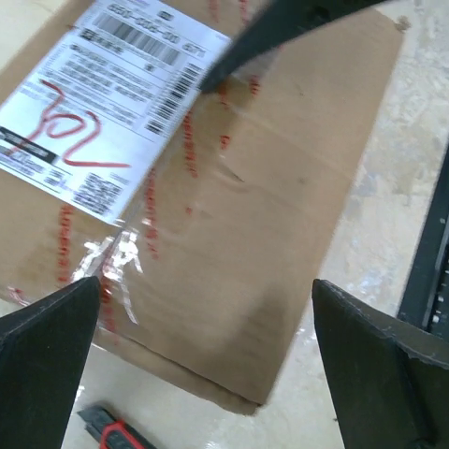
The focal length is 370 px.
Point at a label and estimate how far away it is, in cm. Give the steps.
Location: (82, 130)
Edge pixels: (43, 60), (168, 139)
Apparent size = √((168 − 43)² + (139 − 60)²) = 148 px
Real size ≈ 7.7 cm
Depth = focal length × real size ÷ apparent size = 370 × 7.7 ÷ 148 = 19.2 cm
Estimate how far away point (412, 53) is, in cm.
50.9
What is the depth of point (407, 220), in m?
0.424
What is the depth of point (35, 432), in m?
0.097
